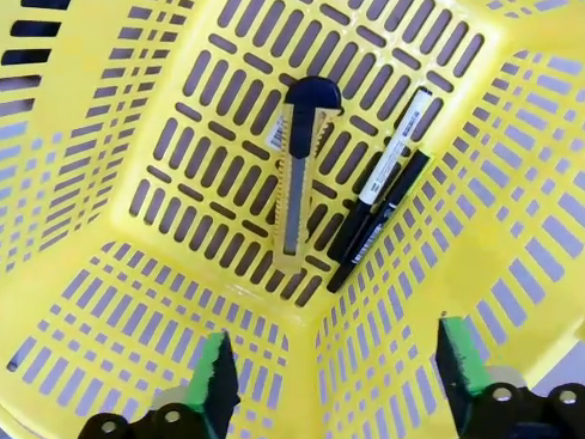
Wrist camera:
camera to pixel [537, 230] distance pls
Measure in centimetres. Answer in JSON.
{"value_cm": 17.2}
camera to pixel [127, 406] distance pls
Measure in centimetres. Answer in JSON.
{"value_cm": 23.0}
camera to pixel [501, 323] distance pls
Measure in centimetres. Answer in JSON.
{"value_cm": 16.9}
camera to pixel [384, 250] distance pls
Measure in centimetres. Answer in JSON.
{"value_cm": 30.0}
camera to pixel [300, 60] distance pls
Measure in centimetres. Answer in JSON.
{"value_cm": 27.4}
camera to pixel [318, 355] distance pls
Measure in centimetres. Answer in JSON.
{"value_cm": 32.0}
